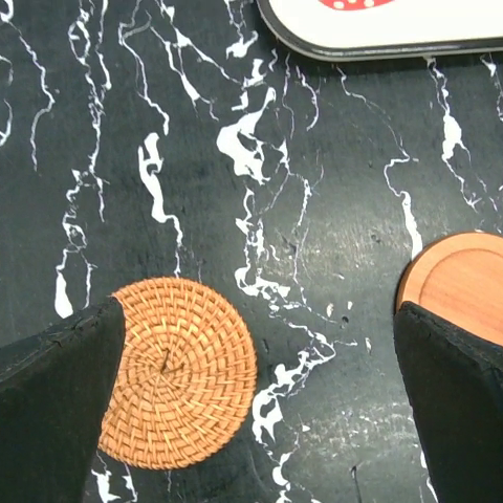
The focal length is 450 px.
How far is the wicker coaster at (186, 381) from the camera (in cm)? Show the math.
True size ≈ 9.6 cm
Edge pixels: (172, 467), (190, 280)
Size in pixels = √((190 − 172)² + (467 − 280)²) = 188 px
Distance from the camera = focal length × true size ÷ size in pixels = 450 × 9.6 ÷ 188 = 23.0 cm
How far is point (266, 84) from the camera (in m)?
0.267
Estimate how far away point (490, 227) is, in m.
0.263
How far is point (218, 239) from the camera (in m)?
0.253
